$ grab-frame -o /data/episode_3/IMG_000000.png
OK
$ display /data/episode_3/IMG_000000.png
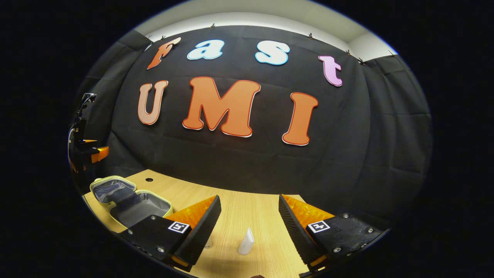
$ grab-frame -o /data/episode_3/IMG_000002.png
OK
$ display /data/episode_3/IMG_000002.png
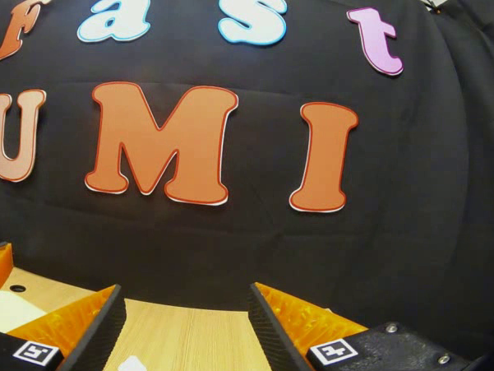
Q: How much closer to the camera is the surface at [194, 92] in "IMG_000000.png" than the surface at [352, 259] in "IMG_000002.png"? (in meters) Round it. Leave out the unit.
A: 0.16
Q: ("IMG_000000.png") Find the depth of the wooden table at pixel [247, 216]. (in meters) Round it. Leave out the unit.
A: 0.47
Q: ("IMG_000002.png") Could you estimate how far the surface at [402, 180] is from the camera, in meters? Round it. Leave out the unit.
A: 0.68
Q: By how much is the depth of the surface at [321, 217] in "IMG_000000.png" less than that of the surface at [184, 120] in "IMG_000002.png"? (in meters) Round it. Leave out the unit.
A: 0.50
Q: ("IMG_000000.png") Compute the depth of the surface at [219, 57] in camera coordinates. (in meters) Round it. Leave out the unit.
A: 0.51
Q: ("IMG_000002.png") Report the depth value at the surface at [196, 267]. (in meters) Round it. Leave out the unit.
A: 0.64
